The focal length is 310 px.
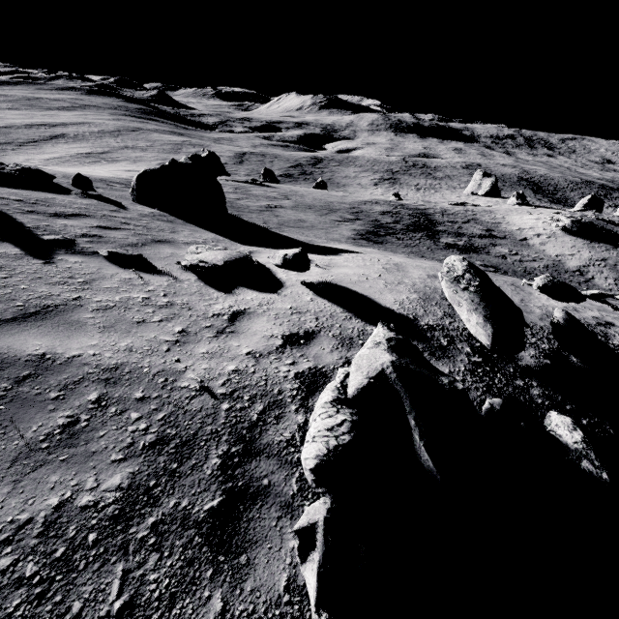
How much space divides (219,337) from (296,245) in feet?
23.4

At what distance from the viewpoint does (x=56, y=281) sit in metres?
4.23

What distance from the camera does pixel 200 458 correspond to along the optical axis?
2.44 m

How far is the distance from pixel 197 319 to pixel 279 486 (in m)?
2.62

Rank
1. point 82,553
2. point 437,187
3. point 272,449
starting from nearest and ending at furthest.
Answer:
point 82,553 < point 272,449 < point 437,187

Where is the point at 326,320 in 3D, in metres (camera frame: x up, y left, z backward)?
(-0.17, -0.26, -4.81)

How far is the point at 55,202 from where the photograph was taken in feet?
25.8

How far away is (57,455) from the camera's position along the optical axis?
2.24 metres

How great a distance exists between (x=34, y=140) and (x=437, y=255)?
3623 inches

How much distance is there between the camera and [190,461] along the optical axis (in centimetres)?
240

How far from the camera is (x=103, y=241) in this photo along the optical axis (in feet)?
20.5

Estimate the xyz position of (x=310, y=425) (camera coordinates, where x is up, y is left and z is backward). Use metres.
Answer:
(-0.91, -0.01, -2.44)

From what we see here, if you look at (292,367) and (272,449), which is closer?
(272,449)

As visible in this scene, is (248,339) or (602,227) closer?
(248,339)

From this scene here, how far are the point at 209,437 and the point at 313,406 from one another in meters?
1.01

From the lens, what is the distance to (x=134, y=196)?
11.1 metres

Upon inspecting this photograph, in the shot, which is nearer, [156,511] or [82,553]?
[82,553]

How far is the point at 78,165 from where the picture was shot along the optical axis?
52.1m

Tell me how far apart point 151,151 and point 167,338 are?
260 ft

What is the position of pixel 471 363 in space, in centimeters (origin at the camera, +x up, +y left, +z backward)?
(-74, -223, -427)

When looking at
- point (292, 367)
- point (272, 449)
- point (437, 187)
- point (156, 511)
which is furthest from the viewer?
point (437, 187)

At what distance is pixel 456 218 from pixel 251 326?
88.1 feet

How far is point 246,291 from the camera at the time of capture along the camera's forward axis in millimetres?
5523
